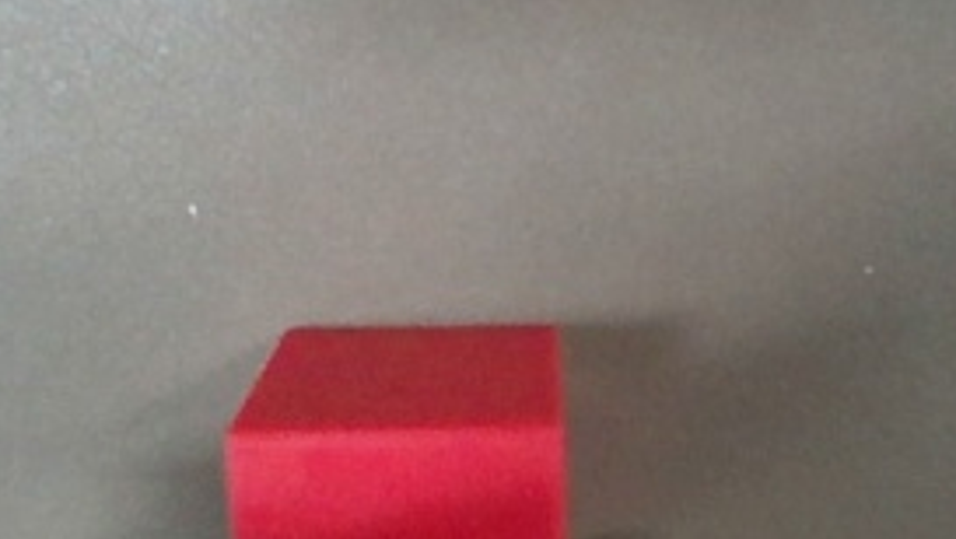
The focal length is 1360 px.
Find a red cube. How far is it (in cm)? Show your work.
Pixel: (404, 530)
Opposite edges: (230, 531), (566, 525)
Size in pixels = √((566 − 230)² + (531 − 525)²) = 336 px
True size ≈ 3.5 cm
Distance from the camera = focal length × true size ÷ size in pixels = 1360 × 3.5 ÷ 336 = 14.2 cm
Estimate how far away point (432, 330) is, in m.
0.172
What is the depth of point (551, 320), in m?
0.172
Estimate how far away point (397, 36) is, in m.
0.166
